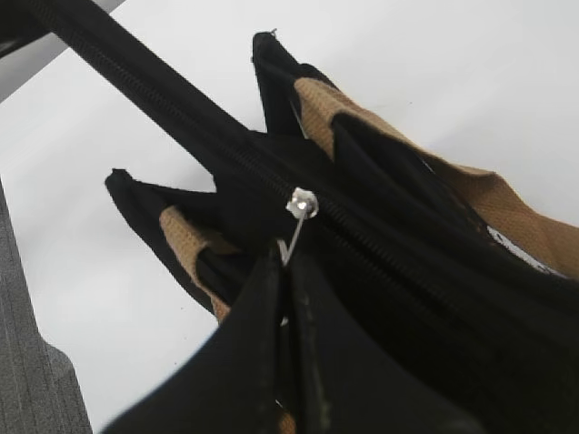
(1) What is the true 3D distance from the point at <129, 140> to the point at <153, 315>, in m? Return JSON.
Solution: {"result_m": 0.205}
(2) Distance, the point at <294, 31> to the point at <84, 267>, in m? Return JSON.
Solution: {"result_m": 0.320}
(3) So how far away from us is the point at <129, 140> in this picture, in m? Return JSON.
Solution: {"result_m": 0.495}
